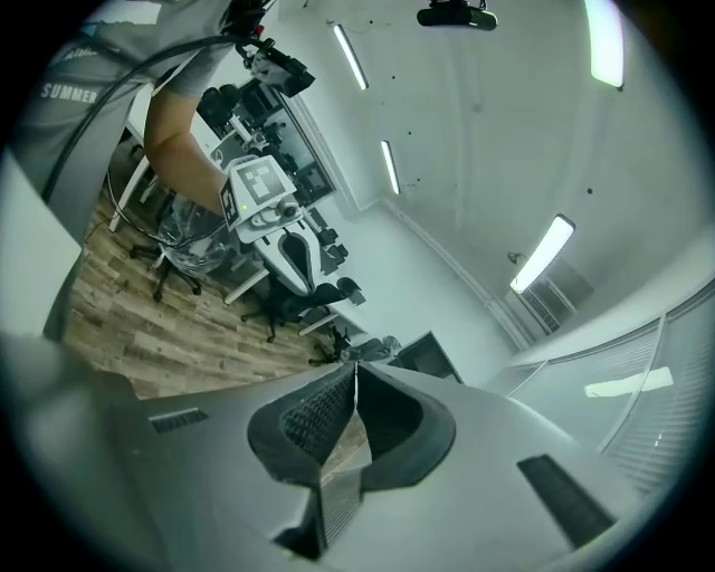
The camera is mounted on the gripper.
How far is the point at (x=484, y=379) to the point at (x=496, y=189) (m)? The distance is about 3.009m.
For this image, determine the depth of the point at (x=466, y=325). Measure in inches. The point at (x=466, y=325) sits about 107.4in away.
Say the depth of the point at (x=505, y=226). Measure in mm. Close to 2099mm.
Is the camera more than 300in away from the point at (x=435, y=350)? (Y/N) N
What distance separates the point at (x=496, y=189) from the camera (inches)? I'd estimate 74.8in.
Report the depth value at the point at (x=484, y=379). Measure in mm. 2156mm.
